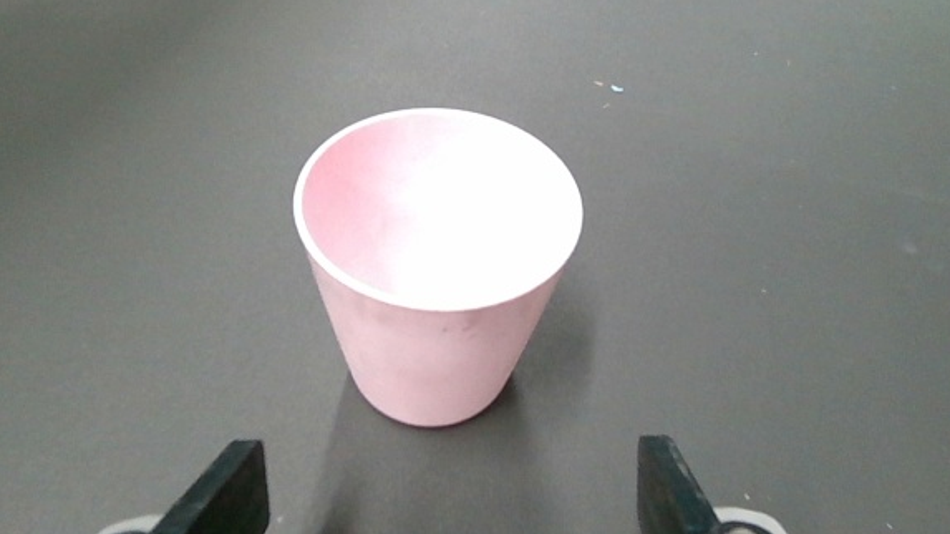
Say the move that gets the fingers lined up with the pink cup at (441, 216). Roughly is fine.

left 1 centimeter, up 7 centimeters

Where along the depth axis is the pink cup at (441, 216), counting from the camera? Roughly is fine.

around 22 centimeters

